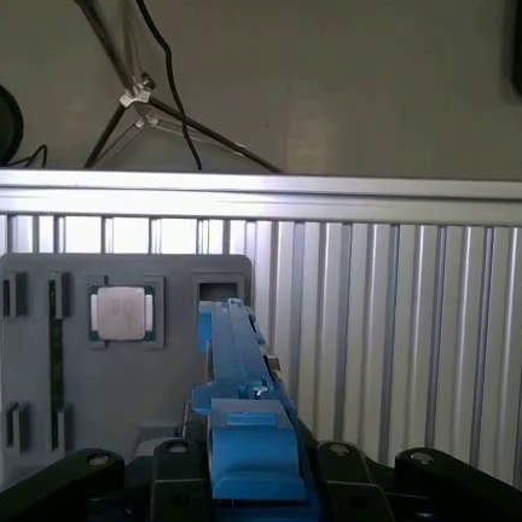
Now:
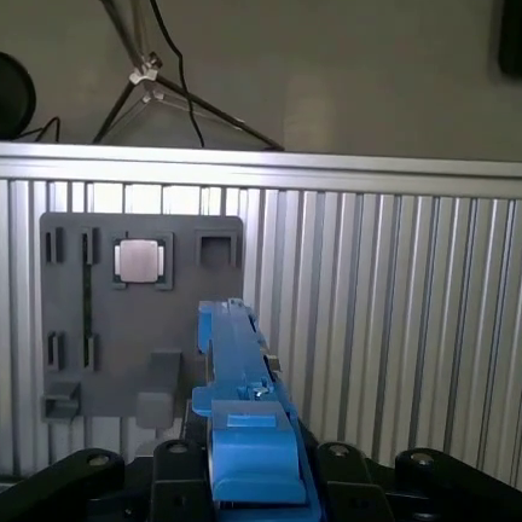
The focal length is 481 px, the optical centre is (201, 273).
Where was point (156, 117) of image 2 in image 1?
[150, 144]
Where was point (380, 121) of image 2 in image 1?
[389, 145]
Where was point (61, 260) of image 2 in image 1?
[23, 313]
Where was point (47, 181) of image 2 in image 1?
[8, 215]
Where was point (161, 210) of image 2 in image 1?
[149, 249]
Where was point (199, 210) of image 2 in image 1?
[197, 249]
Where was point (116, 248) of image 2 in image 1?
[93, 297]
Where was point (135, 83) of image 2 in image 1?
[126, 106]
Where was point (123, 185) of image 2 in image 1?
[102, 218]
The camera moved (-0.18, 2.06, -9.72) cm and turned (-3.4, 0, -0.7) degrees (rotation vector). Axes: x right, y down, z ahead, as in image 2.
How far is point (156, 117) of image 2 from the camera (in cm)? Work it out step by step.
In image 1: (150, 144)
Lens distortion: small
Corrected for the turn = (150, 144) rotated by (3.4, 0, 0.7) degrees = (151, 112)
Shift in x = 151 - 156 = -5 px, too small to triangulate
Estimated depth ~ 124.3 cm
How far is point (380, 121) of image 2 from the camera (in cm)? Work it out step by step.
In image 1: (389, 145)
Lens distortion: small
Corrected for the turn = (389, 145) rotated by (3.4, 0, 0.7) degrees = (394, 116)
Shift in x = 394 - 380 = 14 px
Pixels from centre = 394 - 201 = 193 px
Depth = (focal length * move right - pixels from centre * move ahead) / shift = (481 * (-0.18) - 193 * (-9.72)) / 14 = (-86.58 - (-1875.96)) / 14 = 1789.38 / 14 = 127.8 cm
